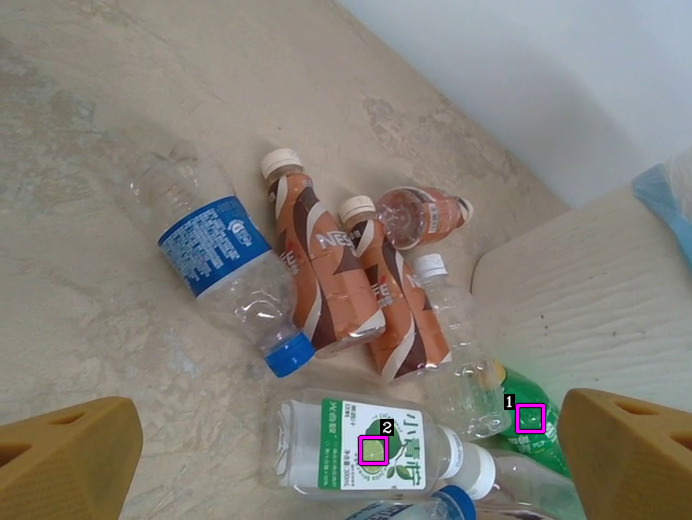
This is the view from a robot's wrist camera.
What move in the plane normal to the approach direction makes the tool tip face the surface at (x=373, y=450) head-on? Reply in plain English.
The end effector points straight at the surface at (x=373, y=450) after shifting 0.019 m right and 0.165 m down.

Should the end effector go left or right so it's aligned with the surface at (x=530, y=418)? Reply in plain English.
To center on the surface at (x=530, y=418), the arm must translate right.

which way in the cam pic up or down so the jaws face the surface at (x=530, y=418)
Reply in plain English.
To line up on the surface at (x=530, y=418), the camera view shows the gripper should go down.

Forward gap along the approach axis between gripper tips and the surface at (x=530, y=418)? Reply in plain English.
The surface at (x=530, y=418) lies ahead of the gripper tips, along the gripper axis, by 0.219 m.

